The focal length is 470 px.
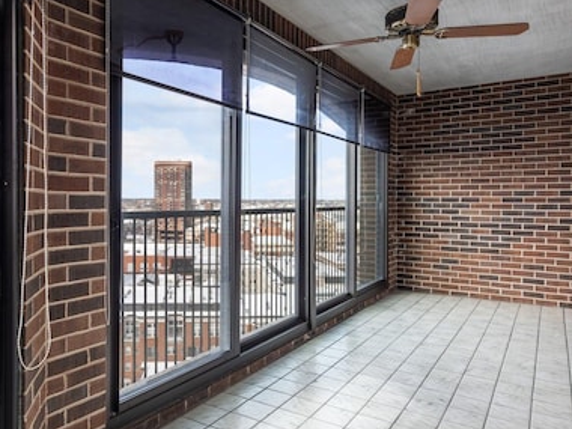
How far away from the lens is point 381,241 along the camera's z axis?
20.8ft

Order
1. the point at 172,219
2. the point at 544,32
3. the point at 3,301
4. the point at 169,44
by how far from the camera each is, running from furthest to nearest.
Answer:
the point at 544,32
the point at 172,219
the point at 169,44
the point at 3,301

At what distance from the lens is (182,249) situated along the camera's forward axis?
10.3 feet

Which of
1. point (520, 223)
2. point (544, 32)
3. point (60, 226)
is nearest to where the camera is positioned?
point (60, 226)

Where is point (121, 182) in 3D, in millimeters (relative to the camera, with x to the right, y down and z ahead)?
(-847, -162, 2313)

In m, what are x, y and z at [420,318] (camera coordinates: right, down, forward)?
(1.38, 1.08, 5.12)

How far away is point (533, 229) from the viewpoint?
5.99 metres

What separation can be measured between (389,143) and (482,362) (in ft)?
10.5

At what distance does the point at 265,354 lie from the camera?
11.6 ft

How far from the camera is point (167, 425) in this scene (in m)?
2.57

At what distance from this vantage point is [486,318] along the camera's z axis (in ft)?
17.1

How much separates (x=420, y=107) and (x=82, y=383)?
5.60 m

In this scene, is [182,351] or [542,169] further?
[542,169]

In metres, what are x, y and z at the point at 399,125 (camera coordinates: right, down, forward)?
(1.50, -1.21, 6.58)

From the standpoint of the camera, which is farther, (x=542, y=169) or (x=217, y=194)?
(x=542, y=169)

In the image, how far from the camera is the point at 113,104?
7.32 ft

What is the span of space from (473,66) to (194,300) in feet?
13.0

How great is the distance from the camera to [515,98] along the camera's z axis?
5.96 meters

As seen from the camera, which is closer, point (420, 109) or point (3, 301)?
point (3, 301)

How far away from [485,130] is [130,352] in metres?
5.13

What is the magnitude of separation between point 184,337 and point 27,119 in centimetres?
195

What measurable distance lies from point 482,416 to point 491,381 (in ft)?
2.02

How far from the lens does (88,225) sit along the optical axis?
2053 mm
